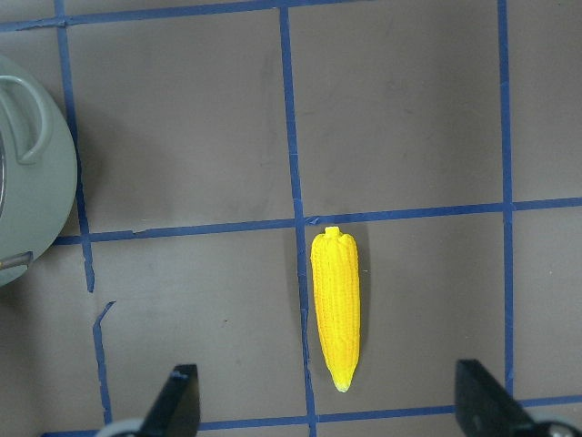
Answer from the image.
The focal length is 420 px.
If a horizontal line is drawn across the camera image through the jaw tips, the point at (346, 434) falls below it.
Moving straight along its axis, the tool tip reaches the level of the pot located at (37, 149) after 0.20 m.
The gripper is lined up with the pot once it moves 0.23 m to the left and 0.10 m up.
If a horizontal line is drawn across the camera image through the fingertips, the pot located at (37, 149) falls above it.
